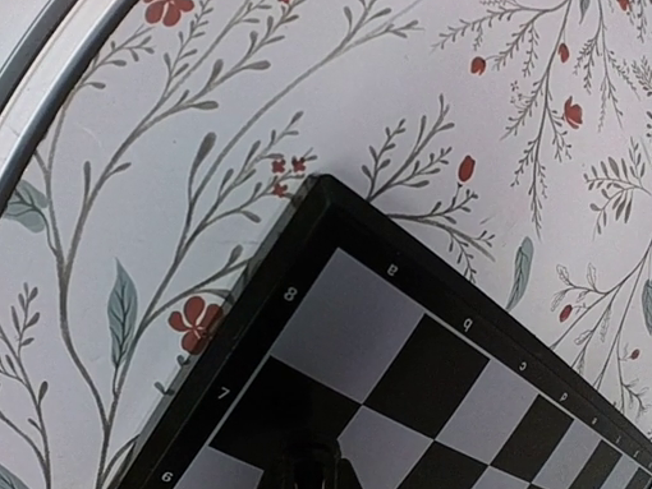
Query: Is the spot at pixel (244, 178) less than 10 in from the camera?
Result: yes
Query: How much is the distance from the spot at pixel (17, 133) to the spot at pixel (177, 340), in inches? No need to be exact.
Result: 3 in
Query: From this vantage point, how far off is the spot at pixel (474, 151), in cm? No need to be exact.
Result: 14 cm
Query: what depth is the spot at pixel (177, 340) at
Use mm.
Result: 117 mm
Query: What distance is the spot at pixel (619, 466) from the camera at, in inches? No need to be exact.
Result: 7 in
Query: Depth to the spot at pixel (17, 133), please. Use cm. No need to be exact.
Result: 10 cm
